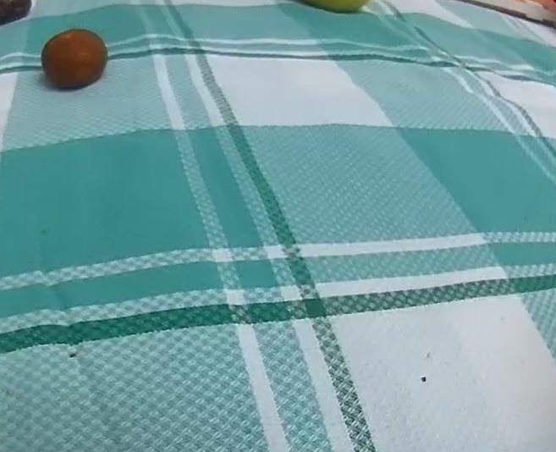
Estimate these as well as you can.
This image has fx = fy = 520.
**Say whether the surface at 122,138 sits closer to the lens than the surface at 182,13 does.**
yes

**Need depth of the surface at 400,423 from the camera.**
about 12 centimeters

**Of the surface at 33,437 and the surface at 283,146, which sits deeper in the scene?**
the surface at 283,146

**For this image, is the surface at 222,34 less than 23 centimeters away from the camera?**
no

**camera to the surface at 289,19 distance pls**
about 34 centimeters

